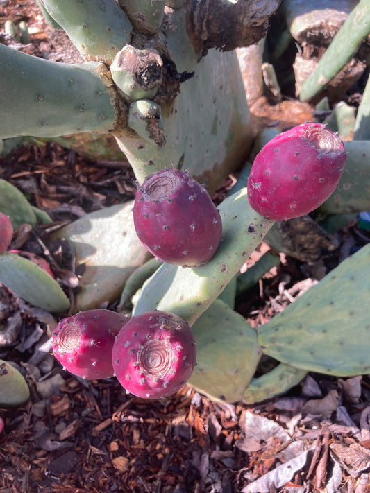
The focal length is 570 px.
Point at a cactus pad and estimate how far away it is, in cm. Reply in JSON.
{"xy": [223, 353], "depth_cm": 49.8}
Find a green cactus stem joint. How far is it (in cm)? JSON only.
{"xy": [137, 72], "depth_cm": 42.9}
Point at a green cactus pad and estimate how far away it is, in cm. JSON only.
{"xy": [212, 274], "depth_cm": 40.5}
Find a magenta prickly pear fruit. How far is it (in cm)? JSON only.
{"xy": [177, 218], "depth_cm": 35.8}
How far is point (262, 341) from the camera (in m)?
0.51
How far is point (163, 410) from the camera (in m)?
0.56
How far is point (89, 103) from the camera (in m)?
0.44
